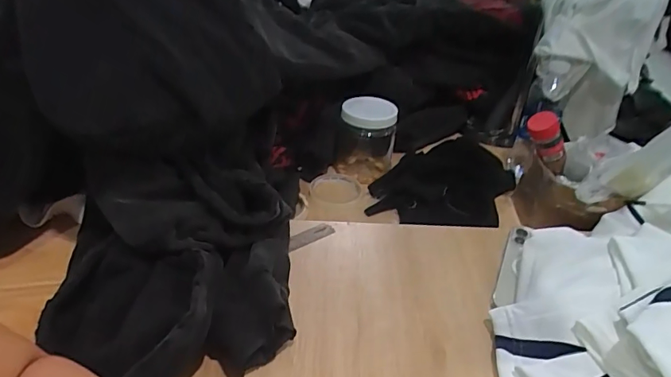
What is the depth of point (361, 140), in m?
0.767
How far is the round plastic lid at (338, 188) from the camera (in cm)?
78.1
